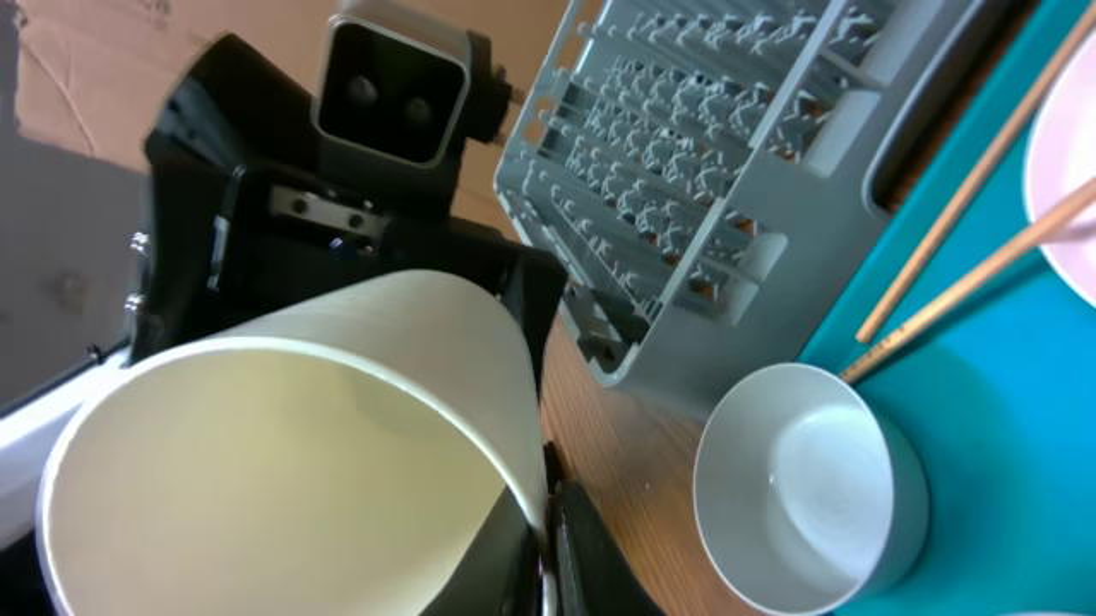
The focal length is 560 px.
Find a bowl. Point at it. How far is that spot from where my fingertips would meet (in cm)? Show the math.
Where the fingertips would meet: pixel (542, 509), depth: about 9.5 cm
Bowl: pixel (809, 478), depth: about 30.8 cm
Ahead = object depth - fingertip depth = 30.8 - 9.5 = 21.3 cm
Right of the fingertips: about 14.8 cm
Down from the fingertips: about 6.1 cm
Straight-line distance = sqrt(ahead^2 + right^2 + down^2) = sqrt(21.3^2 + 14.8^2 + 6.1^2) = 26.6 cm
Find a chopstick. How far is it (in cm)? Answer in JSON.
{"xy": [980, 173], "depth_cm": 27.1}
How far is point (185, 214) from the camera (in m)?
0.161
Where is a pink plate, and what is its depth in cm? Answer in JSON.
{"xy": [1059, 165], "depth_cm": 23.3}
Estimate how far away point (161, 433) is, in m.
0.094
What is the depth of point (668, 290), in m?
0.315
